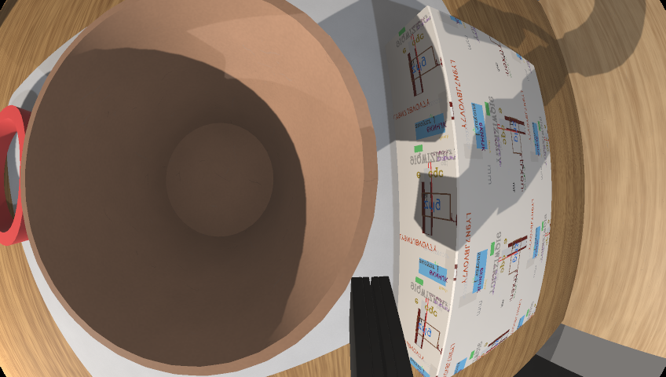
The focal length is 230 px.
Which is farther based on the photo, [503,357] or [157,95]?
[503,357]

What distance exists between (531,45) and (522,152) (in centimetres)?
28.0

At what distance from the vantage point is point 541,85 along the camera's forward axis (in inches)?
8.36

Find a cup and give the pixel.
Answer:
(199,181)

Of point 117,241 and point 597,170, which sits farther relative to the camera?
point 597,170

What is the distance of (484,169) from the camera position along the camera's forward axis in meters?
0.10

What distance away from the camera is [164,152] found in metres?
0.09

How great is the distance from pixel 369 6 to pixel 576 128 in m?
0.46

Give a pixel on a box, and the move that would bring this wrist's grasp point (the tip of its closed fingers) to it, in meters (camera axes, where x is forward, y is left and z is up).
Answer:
(466, 190), offset (0.017, -0.047, 0.039)

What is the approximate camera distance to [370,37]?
13.2 centimetres

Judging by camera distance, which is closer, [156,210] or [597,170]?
[156,210]

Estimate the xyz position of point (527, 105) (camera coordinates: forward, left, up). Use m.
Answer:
(0.113, -0.131, 0.056)

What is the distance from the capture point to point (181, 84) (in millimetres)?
66

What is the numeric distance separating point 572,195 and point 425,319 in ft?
1.28

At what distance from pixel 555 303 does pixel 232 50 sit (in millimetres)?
542

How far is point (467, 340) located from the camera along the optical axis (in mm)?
99

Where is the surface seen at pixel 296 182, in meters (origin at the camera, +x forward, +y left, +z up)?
(0.079, 0.012, 0.002)

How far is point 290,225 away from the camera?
0.240ft

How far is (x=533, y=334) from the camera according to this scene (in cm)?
22.9
